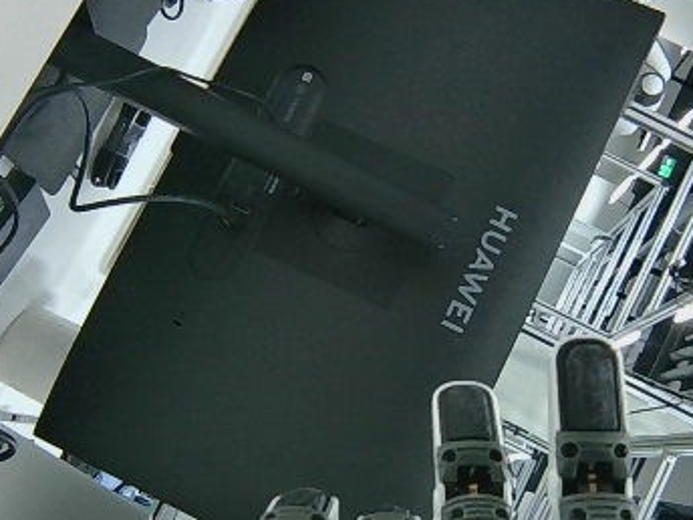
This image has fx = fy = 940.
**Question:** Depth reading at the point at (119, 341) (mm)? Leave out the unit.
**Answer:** 745

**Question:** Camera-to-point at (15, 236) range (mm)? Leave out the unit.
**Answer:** 724

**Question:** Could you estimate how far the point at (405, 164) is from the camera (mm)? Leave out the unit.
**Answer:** 751

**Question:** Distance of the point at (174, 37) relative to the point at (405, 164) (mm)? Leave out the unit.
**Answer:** 317

